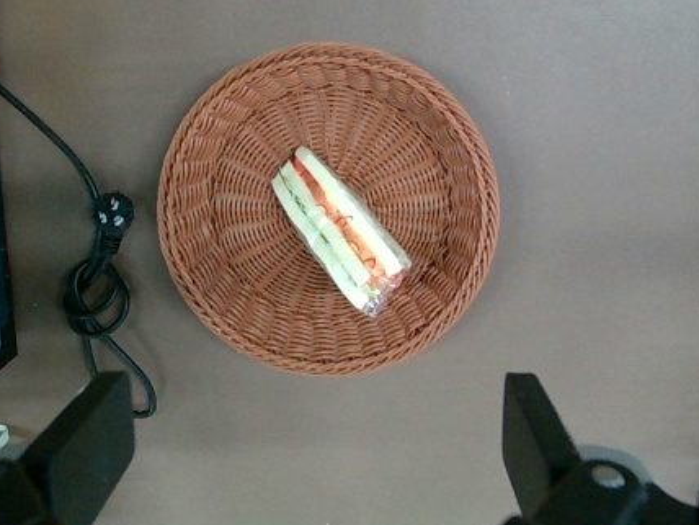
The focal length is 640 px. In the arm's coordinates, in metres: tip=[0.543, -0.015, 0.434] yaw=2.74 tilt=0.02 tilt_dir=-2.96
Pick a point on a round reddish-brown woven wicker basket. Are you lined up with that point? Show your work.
Round reddish-brown woven wicker basket: at (229, 210)
Going straight down, the gripper lands at: (346, 166)
Offset right in the picture ≈ -0.107 m
Offset up in the picture ≈ -0.039 m
Picture right, in the arm's axes = (cos(yaw), sin(yaw)) = (cos(2.74), sin(2.74)) = (-0.920, 0.391)
Picture up, in the arm's axes = (-sin(yaw), cos(yaw)) = (-0.391, -0.920)
Move = offset right · picture right + offset up · picture up = -0.107 · (-0.920, 0.391) + (-0.039) · (-0.391, -0.920) = (0.114, -0.006) m
New position = tip + move = (0.543, -0.015) + (0.114, -0.006) = (0.657, -0.021) m
Length of the move = √(0.114² + (-0.006)²) = 0.114 m
Lined up (within 0.02 m)? 0.114 ≥ 0.02, so no
